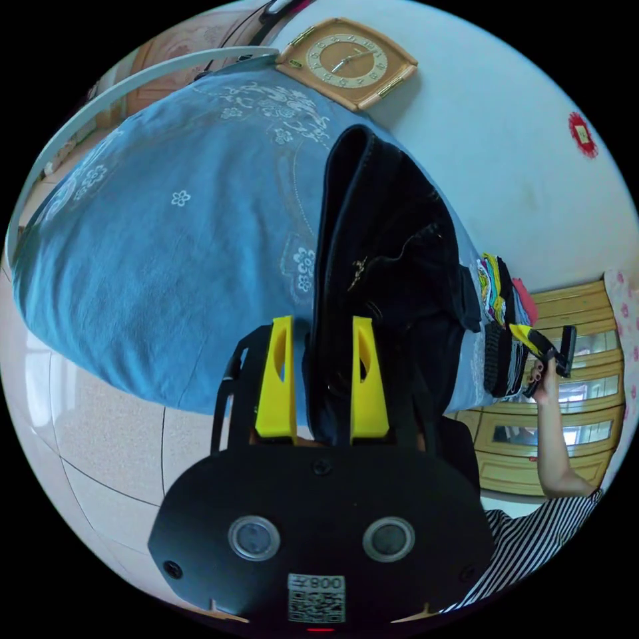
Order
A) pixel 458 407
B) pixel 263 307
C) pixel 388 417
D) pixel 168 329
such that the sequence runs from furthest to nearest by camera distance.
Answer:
pixel 458 407
pixel 263 307
pixel 168 329
pixel 388 417

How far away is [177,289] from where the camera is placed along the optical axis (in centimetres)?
15.9

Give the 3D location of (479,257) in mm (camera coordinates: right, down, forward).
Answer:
(1174, -506, 1040)

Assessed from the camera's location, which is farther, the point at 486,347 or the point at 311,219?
the point at 486,347

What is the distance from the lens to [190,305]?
0.166m

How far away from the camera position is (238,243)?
200 millimetres

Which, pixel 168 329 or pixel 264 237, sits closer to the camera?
pixel 168 329

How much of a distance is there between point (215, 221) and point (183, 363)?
16.5 centimetres

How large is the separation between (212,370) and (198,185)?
0.234 meters

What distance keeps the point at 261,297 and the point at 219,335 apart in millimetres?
65

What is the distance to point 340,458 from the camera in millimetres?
49

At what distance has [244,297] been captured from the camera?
0.657 ft

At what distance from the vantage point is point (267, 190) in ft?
0.747

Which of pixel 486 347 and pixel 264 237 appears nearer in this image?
pixel 264 237

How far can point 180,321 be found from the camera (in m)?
0.159

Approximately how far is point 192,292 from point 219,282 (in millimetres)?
32

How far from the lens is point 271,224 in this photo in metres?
0.226

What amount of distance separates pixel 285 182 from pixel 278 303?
206 millimetres

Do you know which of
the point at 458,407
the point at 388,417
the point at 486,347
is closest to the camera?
the point at 388,417

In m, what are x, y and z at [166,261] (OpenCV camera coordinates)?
(-0.166, -0.068, 0.152)

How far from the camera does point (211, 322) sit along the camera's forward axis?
178 mm

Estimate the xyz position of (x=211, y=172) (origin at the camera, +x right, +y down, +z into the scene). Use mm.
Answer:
(-153, -212, 179)

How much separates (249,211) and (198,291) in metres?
0.125
